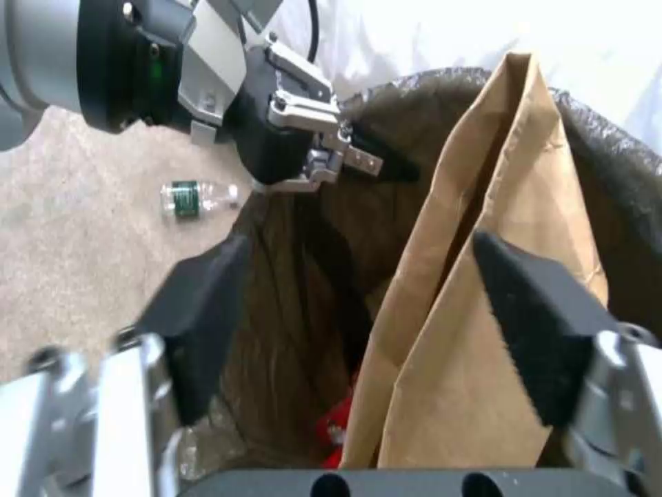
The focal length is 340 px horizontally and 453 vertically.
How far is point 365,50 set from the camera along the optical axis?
53.4 cm

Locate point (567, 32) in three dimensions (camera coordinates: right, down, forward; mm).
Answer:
(263, -180, 370)

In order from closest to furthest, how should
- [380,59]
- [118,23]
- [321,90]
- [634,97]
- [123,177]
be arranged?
[118,23]
[321,90]
[634,97]
[380,59]
[123,177]

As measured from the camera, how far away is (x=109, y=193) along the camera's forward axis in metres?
0.806

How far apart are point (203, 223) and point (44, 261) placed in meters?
0.338

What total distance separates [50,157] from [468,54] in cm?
92.5

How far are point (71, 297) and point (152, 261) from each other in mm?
169

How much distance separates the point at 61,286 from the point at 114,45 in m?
0.733

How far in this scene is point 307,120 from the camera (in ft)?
0.671

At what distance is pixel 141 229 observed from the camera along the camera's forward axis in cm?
79.6

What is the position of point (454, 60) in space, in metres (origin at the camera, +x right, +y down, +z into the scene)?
(0.163, -0.187, 0.447)

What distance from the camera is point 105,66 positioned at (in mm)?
186

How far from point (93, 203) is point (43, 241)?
0.115 meters

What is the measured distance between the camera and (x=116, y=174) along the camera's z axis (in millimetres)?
824

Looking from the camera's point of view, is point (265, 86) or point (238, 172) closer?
point (265, 86)

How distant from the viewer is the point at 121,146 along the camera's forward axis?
0.847m

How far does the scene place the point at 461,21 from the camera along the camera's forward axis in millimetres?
435

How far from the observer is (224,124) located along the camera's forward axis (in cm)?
21.1

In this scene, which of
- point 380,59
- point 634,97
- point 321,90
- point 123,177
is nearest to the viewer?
point 321,90

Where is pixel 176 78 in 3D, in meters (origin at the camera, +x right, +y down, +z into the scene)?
(-0.091, -0.074, 0.195)

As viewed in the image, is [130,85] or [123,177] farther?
[123,177]

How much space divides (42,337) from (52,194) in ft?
0.843

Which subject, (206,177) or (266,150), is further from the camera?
(206,177)
